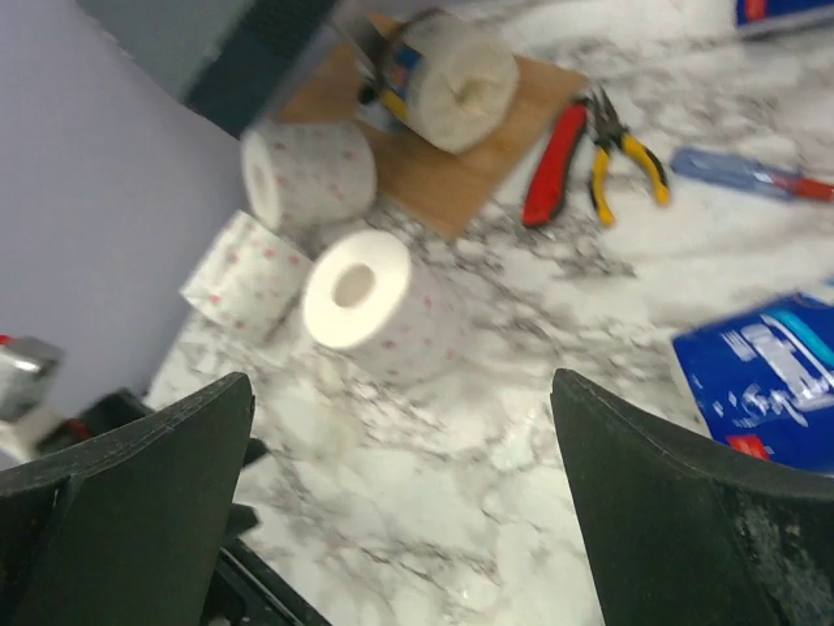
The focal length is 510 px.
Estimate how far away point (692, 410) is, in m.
0.368
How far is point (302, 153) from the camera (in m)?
0.528
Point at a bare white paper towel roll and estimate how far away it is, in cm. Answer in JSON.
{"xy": [250, 274], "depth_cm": 54.7}
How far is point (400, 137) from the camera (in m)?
0.628
